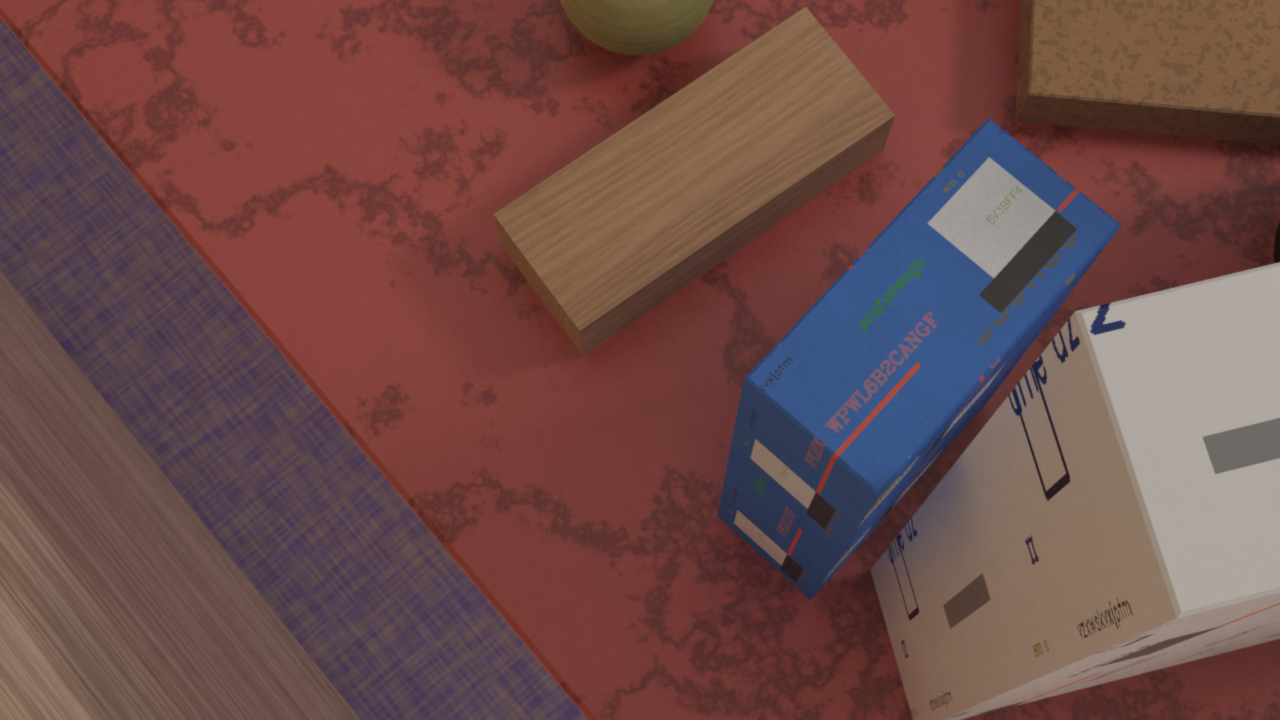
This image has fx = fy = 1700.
The box near [903, 354] sits 40.3 centimeters from the camera.
Seen from the camera, the block near [694, 180] lies at a depth of 57.2 centimeters.
Along the camera's viewing axis, point [608, 498] is 57.4 centimeters out.
Comparing point [643, 259] with point [121, 432], the nearer to the camera is point [643, 259].
